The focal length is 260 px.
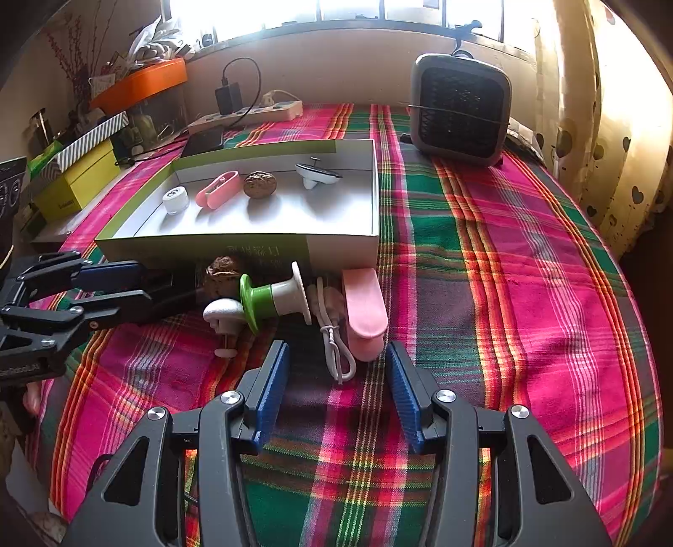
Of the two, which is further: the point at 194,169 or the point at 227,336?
the point at 194,169

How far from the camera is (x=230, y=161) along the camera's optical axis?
0.246 metres

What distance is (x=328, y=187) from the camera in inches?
8.86

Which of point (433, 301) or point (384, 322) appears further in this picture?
point (433, 301)

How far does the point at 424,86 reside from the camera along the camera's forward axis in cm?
21.0

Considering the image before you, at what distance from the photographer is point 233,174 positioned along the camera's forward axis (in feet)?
0.759

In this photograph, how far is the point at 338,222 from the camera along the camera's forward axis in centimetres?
19.2

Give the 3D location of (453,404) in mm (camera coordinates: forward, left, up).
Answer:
(71, -39, -40)

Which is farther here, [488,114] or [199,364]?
[488,114]

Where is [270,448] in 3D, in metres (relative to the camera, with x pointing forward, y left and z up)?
(0.098, 0.029, -0.075)

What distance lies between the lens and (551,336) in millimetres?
117

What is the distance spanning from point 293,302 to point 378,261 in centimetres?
7.0

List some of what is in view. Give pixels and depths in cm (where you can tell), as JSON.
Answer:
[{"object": "orange tray", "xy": [143, 82]}, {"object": "power strip", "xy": [253, 114], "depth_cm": 39.9}, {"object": "grey fan heater", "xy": [461, 107], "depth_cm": 20.9}, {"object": "white cord", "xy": [335, 345]}]

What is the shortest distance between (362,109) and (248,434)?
21.84 inches

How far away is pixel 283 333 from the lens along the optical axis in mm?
137

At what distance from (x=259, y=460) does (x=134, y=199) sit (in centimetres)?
26.1

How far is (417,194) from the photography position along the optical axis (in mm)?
217

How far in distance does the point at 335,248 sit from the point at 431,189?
0.471 feet
